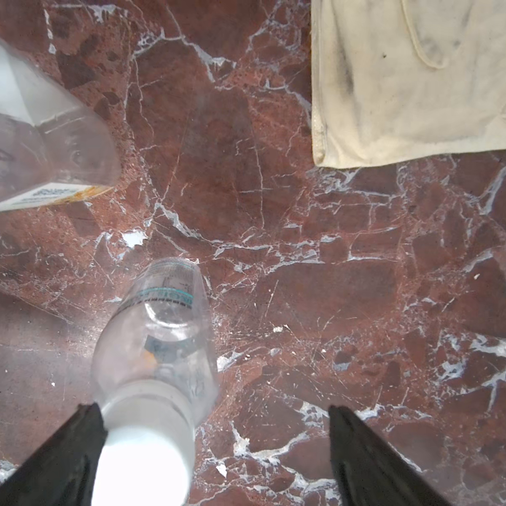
> Give the lateral move that would center the gripper on the white cap @ column 144, row 471.
A) 0.024m to the right B) 0.024m to the left
B)
